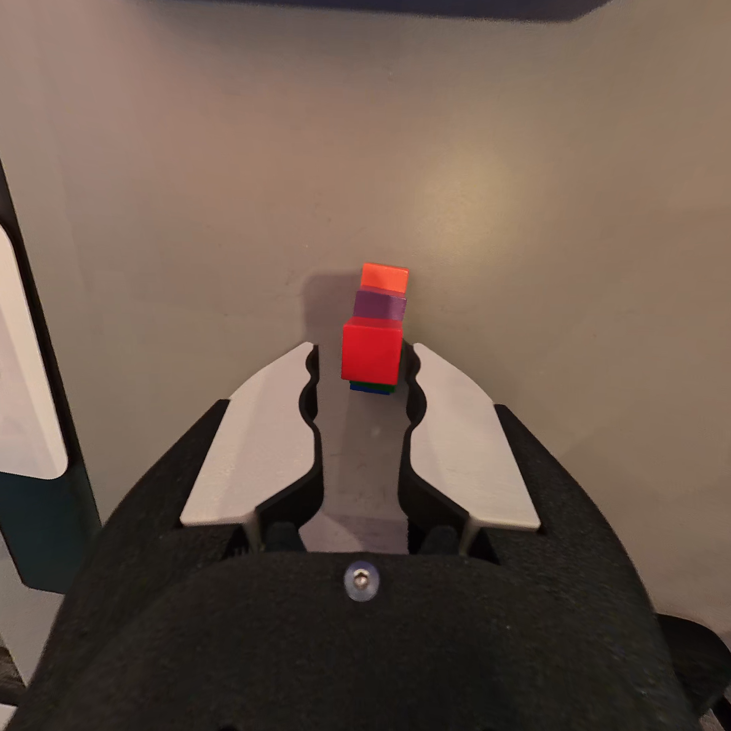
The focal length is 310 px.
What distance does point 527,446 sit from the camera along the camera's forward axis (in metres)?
0.080

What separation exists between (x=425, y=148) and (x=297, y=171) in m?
0.074

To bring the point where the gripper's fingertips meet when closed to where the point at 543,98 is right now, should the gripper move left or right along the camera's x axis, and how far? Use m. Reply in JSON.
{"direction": "right", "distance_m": 0.092}

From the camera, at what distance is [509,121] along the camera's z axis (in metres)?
0.161

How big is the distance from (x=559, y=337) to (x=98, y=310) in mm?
317

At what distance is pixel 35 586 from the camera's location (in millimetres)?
339

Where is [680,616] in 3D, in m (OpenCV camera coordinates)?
(0.262, 0.209, 0.255)

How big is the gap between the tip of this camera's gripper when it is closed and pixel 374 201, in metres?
0.096

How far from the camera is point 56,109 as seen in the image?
0.597 feet

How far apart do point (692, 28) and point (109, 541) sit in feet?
0.942

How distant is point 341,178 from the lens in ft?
0.585

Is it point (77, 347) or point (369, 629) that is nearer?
point (369, 629)

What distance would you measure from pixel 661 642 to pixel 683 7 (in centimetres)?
24.7

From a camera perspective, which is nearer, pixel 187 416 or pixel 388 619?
pixel 388 619

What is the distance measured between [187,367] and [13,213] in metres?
0.148

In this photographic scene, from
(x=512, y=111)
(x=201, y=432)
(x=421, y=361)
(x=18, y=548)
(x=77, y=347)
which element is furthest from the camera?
(x=18, y=548)

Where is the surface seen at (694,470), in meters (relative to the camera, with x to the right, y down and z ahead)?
(0.227, 0.073, 0.212)

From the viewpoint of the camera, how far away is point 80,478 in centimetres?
27.8

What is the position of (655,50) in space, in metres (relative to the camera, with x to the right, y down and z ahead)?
(0.138, -0.150, 0.146)

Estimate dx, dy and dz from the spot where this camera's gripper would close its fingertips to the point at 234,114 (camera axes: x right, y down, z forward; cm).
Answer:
(-7.3, -13.4, 2.9)

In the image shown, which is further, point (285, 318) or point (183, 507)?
point (285, 318)

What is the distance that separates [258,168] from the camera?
0.181 meters

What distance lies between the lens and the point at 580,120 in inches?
6.21

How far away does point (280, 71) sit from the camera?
16.5cm

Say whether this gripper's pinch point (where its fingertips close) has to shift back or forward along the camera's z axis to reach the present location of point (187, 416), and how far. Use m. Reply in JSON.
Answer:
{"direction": "forward", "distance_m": 0.100}

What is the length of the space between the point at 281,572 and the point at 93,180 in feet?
0.854

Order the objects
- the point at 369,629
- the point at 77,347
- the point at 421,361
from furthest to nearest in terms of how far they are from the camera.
the point at 77,347 → the point at 421,361 → the point at 369,629
